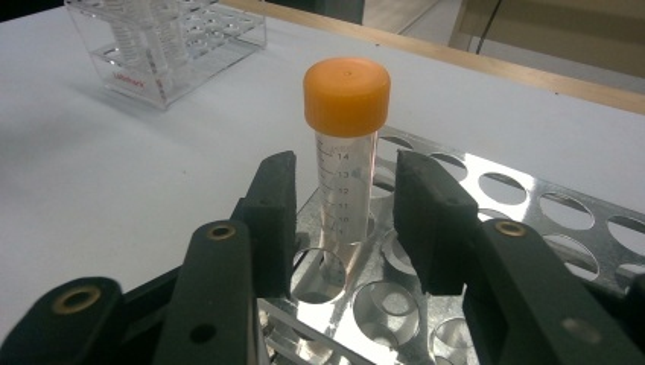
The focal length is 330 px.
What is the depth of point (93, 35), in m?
0.354
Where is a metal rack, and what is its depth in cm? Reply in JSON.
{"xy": [534, 206], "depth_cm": 12.5}
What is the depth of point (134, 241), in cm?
19.2
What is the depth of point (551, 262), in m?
0.061
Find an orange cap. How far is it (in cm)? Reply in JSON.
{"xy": [346, 99], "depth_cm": 7.3}
